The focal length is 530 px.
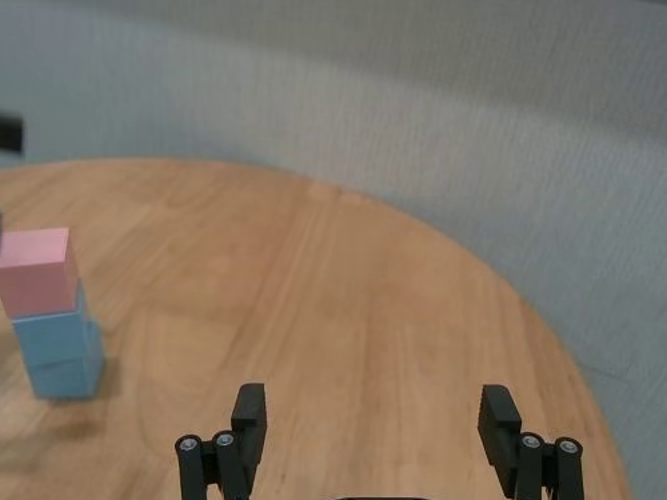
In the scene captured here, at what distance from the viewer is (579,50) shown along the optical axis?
1.302 ft

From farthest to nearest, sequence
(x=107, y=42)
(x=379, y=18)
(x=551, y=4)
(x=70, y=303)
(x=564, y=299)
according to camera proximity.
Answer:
(x=107, y=42), (x=564, y=299), (x=379, y=18), (x=551, y=4), (x=70, y=303)

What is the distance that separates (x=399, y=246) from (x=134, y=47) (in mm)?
361

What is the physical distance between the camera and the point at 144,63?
0.570 m

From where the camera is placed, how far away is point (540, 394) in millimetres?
322

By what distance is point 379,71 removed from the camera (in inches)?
18.44

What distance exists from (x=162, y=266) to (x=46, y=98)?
0.398m

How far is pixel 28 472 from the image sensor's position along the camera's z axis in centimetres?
24.8

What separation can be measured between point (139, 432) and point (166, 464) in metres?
0.025

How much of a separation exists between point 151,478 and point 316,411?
0.092 m

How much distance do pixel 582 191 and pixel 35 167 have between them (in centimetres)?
50.1

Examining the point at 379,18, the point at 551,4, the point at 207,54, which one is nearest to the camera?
the point at 551,4

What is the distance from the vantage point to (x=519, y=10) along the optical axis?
401mm

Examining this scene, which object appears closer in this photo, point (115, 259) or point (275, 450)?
point (275, 450)

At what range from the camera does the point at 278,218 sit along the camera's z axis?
0.473m

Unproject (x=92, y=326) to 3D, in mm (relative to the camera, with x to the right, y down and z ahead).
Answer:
(-132, 42, 288)

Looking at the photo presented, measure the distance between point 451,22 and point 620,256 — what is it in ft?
0.813

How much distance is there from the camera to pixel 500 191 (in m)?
0.474

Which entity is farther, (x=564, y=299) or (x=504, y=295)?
(x=564, y=299)

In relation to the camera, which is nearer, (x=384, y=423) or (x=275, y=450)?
(x=275, y=450)

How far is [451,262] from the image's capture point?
439mm

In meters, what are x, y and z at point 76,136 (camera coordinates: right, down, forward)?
(-0.323, -0.143, 0.665)

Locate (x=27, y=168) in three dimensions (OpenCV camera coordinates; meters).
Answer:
(-0.291, -0.078, 0.502)
